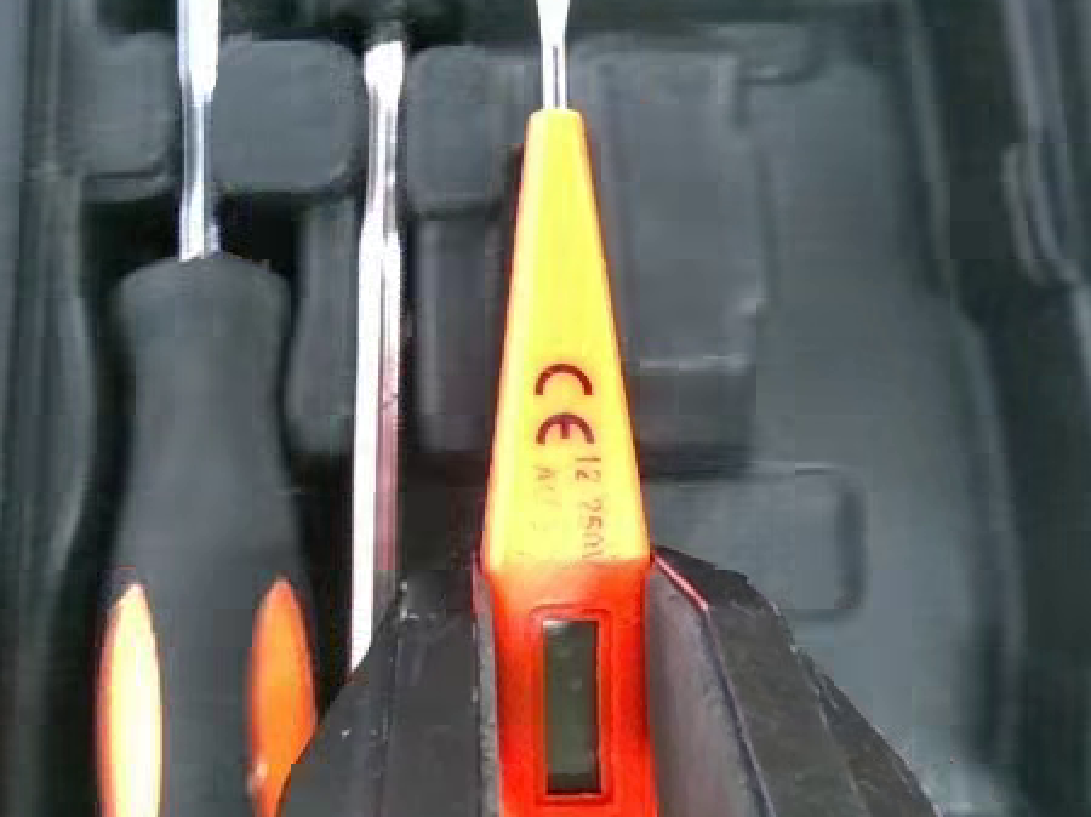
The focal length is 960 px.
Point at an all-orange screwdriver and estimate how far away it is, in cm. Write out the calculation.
Position in the image: (558, 505)
Opposite edges: (487, 520), (644, 515)
Apparent size = √((644 - 487)² + (520 - 515)²) = 157 px
Physical size ≈ 1.5 cm
Distance from the camera = focal length × physical size / apparent size = 960 × 1.5 / 157 = 9.2 cm
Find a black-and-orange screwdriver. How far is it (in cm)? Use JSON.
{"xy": [197, 747], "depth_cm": 10.2}
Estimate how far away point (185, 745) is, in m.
0.102
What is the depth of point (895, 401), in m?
0.124
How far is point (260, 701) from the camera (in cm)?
10.4
